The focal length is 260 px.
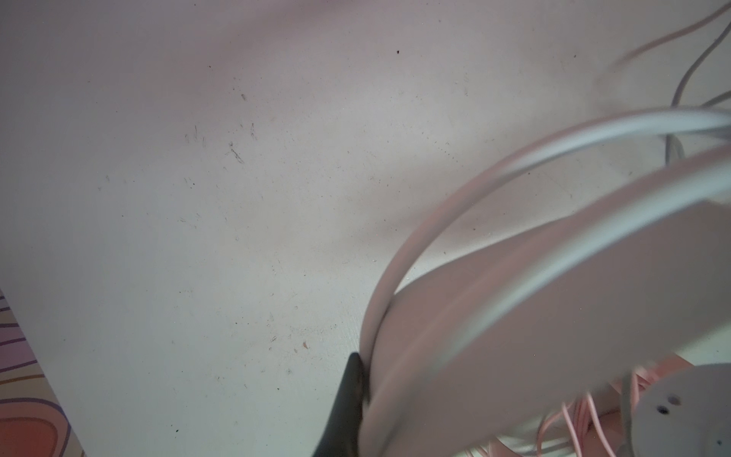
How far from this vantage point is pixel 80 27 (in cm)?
24.5

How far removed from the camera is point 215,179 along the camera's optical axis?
0.259 metres

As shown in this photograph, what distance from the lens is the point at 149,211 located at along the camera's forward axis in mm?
265

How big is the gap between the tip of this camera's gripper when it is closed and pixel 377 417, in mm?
32

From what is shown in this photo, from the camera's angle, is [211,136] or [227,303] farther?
[227,303]

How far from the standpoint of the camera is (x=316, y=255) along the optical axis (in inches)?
10.43

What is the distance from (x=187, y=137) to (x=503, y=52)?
12.27 inches

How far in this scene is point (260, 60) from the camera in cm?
24.3

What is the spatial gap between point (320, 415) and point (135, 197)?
0.295 m

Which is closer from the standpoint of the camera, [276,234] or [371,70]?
[371,70]

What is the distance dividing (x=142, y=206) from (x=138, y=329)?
129 mm

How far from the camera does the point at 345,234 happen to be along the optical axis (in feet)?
0.856

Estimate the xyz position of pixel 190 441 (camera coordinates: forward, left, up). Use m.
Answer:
(0.299, 0.206, -0.237)

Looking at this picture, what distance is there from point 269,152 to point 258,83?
0.061m

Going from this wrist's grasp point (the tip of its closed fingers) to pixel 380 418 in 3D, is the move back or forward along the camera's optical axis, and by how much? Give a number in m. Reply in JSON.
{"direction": "back", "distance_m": 0.031}

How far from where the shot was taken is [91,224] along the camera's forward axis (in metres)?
0.269

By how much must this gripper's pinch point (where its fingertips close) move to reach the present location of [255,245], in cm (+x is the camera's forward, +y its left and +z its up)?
(17.2, 11.5, 3.0)

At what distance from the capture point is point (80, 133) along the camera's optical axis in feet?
0.845

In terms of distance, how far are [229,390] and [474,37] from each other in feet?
1.389

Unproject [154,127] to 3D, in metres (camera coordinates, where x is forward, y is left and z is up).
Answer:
(0.255, 0.212, 0.090)

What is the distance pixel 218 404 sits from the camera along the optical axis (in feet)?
0.956

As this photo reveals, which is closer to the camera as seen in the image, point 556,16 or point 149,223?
point 556,16

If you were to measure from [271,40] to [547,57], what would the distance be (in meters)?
0.255

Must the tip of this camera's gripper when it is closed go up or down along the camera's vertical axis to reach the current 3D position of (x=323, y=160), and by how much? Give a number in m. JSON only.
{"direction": "up", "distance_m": 0.110}

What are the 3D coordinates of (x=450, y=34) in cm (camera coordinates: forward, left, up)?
(23.4, -7.6, 16.2)
